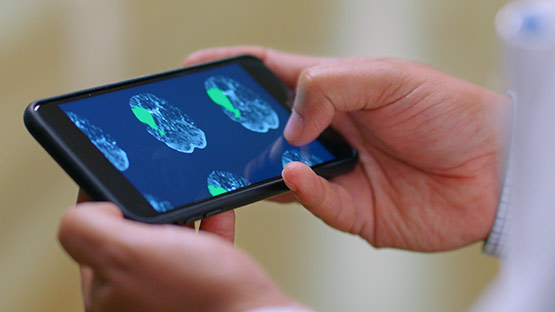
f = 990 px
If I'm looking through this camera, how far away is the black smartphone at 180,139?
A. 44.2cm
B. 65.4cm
A
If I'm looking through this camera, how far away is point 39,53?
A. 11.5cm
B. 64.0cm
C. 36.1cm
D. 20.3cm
B
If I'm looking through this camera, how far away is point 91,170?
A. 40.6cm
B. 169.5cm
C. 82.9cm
A
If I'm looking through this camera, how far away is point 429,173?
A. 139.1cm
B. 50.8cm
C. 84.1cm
B
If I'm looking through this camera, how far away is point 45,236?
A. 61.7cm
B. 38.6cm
A
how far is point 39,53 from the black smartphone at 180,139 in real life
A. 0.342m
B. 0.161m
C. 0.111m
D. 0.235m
D
